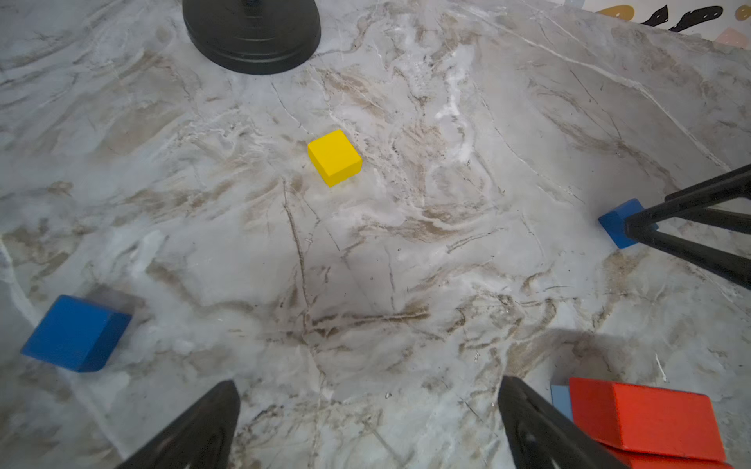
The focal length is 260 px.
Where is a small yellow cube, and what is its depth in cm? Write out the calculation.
Location: (337, 162)
Edge pixels: (321, 137), (348, 177)
Apparent span = sqrt((348 - 321)**2 + (177 - 137)**2) = 48 px
Real span ~ 3.4 cm
Depth = focal length * real span / apparent span = 260 * 3.4 / 48 = 18.4 cm
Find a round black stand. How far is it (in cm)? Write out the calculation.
Location: (256, 36)
Edge pixels: (190, 37), (320, 37)
Apparent span = 320 - 190 = 130 px
Real span ~ 10.6 cm
Depth = focal length * real span / apparent span = 260 * 10.6 / 130 = 21.2 cm
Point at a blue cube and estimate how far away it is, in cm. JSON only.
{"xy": [74, 339], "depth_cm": 13.7}
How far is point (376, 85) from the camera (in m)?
0.243
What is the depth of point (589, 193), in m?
0.239
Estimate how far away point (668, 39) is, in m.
0.342
